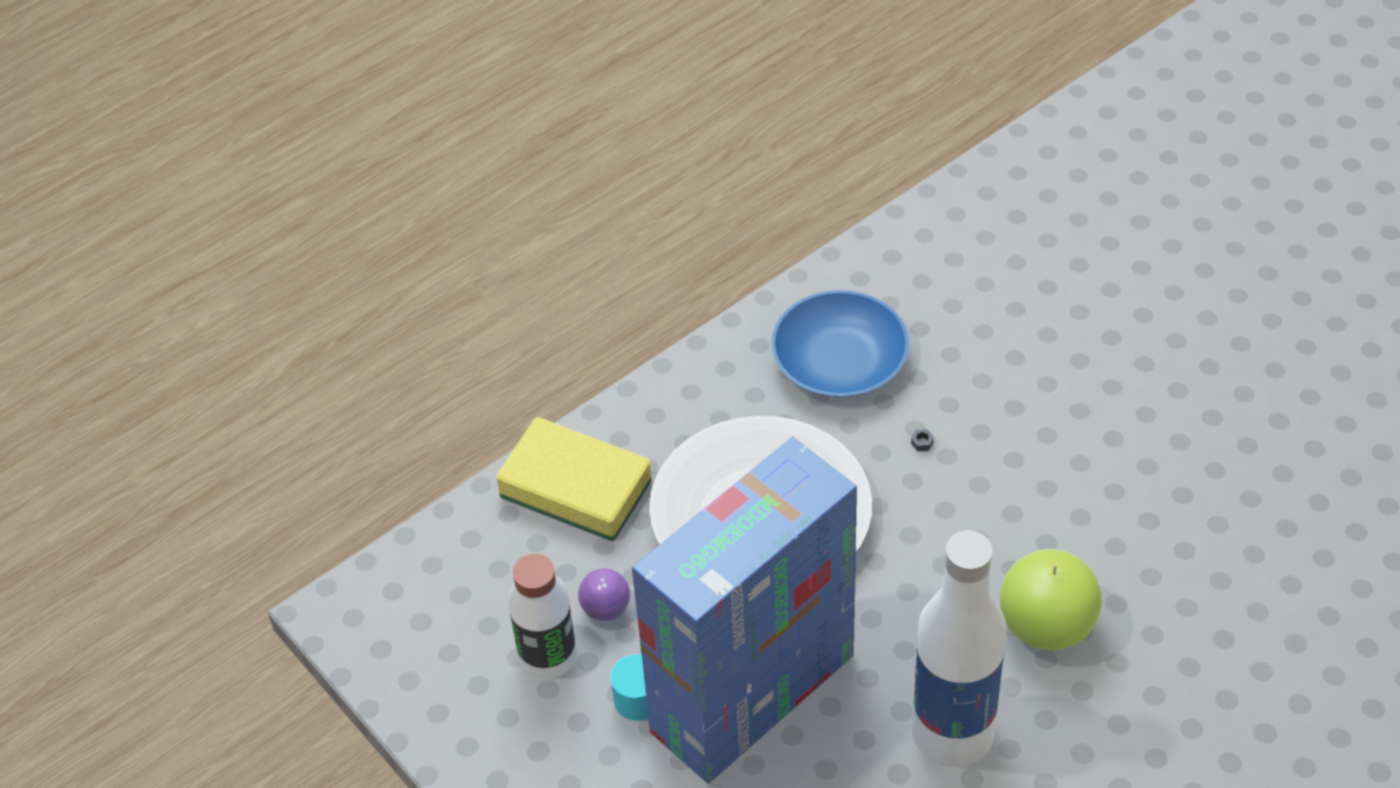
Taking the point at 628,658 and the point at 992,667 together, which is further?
the point at 628,658

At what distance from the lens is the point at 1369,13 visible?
2169 mm

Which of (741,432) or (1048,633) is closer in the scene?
(1048,633)

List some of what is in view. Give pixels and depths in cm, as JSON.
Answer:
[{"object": "bottle", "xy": [541, 618], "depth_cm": 169.4}, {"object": "nut", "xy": [922, 435], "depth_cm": 187.9}]

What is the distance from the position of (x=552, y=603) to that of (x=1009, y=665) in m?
0.344

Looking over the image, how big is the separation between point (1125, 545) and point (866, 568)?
0.200 m

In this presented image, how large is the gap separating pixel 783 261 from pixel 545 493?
1182 mm

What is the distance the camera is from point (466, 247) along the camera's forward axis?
9.835ft

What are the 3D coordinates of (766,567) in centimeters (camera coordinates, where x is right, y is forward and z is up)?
(4.4, 155.8, -11.5)

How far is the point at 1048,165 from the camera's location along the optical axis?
6.773ft

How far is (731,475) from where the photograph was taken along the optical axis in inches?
73.30

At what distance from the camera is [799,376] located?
1.914 meters

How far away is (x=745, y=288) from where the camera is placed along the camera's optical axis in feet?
9.633

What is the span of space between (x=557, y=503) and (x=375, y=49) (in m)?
1.552

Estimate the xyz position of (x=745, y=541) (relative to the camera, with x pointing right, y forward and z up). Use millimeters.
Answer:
(30, 1564, -98)

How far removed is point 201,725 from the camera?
2572 mm

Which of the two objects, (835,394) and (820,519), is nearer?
(820,519)

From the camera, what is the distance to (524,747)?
1.720 metres
